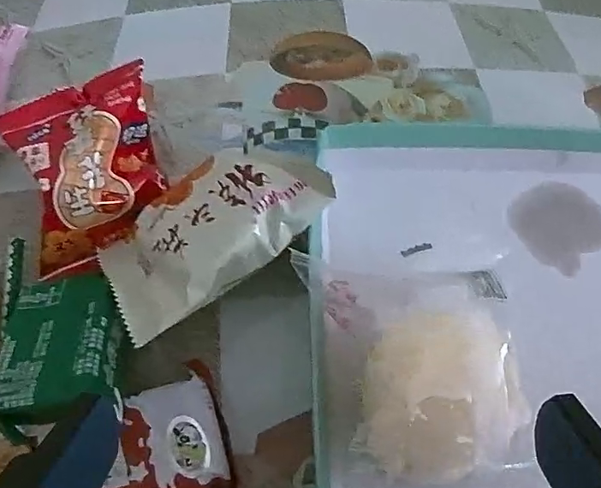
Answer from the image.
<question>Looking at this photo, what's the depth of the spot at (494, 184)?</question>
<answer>0.225 metres</answer>
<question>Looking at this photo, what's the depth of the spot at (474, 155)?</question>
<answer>0.220 metres</answer>
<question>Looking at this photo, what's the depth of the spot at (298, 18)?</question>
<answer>0.278 metres</answer>
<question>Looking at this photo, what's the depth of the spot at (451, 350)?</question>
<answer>0.150 metres</answer>
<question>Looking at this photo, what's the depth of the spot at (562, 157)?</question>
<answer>0.220 metres</answer>
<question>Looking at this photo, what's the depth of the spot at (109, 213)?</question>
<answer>0.196 metres</answer>
